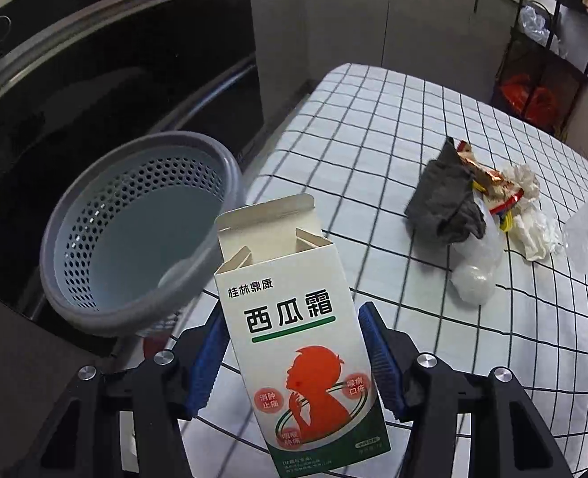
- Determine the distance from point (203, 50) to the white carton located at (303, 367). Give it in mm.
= 683
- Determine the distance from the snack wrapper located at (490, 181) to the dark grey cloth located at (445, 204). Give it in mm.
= 61
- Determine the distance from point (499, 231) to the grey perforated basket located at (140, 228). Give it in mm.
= 508
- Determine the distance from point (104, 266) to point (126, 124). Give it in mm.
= 265
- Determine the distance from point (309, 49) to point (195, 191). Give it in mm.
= 1107
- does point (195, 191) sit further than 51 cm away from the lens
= no
